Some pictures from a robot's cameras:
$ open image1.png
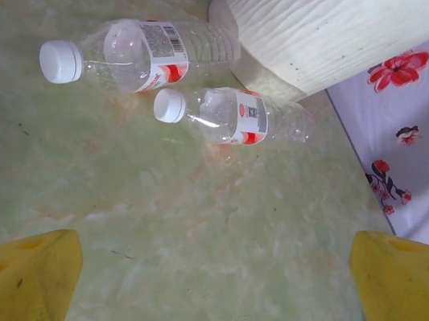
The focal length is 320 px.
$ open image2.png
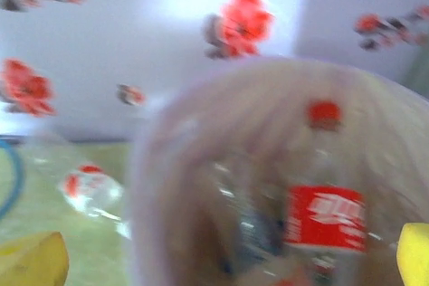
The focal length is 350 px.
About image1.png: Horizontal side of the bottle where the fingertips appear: right
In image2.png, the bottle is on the right.
